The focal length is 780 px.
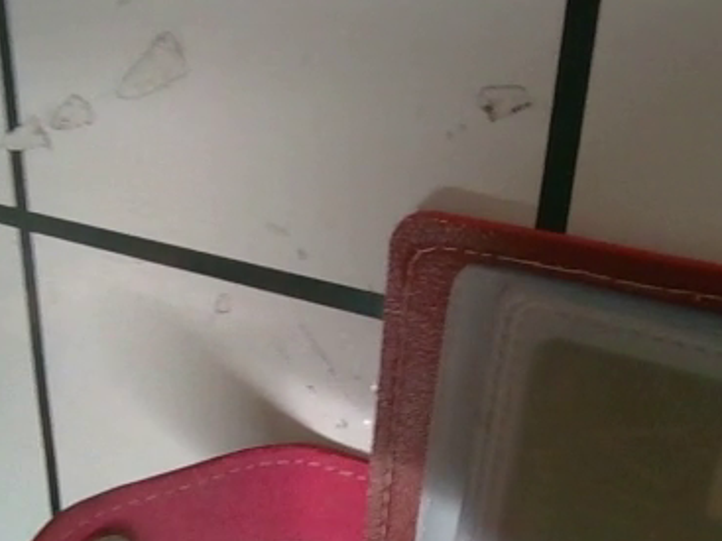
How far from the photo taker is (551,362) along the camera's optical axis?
9.1 cm

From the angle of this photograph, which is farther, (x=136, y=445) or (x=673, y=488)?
(x=136, y=445)

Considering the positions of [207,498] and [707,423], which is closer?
[707,423]

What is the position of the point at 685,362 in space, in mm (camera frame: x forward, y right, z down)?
(84, 35, 10)

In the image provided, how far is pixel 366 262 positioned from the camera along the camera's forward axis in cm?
11.2

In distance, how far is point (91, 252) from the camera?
5.51 inches

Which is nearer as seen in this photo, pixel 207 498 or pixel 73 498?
pixel 207 498

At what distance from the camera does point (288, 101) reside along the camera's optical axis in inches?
4.39

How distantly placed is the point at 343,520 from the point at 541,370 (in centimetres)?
4.9

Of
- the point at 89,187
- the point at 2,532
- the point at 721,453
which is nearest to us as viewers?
the point at 721,453

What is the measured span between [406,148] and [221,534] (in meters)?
0.068

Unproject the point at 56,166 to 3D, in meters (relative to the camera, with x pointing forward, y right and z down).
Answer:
(0.139, -0.054, -0.018)

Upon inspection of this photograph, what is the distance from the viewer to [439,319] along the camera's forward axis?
0.334 feet

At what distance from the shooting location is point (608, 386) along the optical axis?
8.8 centimetres

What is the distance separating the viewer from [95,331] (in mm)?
145

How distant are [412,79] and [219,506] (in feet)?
0.233

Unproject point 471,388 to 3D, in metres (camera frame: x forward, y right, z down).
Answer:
(0.099, 0.014, 0.015)

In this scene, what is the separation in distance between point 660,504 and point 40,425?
0.127m

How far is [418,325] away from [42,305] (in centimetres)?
8.4

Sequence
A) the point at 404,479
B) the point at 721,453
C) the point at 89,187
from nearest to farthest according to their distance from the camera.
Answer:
the point at 721,453 → the point at 404,479 → the point at 89,187

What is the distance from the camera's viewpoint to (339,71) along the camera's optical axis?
10.6 cm

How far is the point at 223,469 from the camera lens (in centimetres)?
12.0

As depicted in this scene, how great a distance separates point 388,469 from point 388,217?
0.037 m
